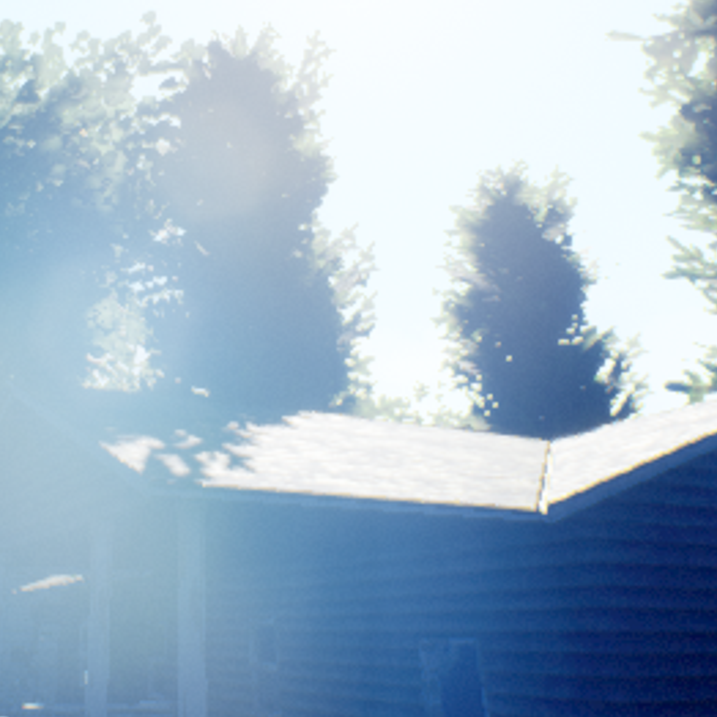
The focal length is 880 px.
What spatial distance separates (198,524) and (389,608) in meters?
6.21

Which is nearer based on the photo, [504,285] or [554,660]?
[554,660]

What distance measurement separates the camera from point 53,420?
1049 cm

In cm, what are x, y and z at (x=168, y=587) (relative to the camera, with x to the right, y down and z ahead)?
(-445, 511, 2034)

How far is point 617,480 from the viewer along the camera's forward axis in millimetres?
10723

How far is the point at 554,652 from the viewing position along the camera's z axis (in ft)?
37.3

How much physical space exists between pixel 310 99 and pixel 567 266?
9.67 m

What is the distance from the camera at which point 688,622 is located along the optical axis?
11.6 meters

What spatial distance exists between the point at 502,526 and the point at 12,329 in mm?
20015

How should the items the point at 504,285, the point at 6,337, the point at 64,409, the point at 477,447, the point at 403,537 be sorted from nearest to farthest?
the point at 64,409
the point at 403,537
the point at 477,447
the point at 6,337
the point at 504,285

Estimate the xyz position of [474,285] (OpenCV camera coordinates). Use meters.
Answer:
(3.61, -2.60, 30.77)

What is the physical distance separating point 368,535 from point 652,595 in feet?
10.9

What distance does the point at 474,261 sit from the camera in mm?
30916

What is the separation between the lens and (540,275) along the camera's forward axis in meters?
29.3

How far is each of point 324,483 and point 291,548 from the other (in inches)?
222

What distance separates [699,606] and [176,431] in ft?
21.0

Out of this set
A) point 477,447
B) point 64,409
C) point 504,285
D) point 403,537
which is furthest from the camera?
point 504,285

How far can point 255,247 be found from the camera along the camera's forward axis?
2273 cm

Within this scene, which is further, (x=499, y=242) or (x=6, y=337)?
(x=499, y=242)

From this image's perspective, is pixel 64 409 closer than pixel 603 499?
Yes

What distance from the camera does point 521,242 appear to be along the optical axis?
30.0 meters

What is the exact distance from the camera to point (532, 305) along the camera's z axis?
99.6ft

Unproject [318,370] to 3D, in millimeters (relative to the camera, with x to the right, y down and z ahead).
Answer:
(-1200, 226, 23468)
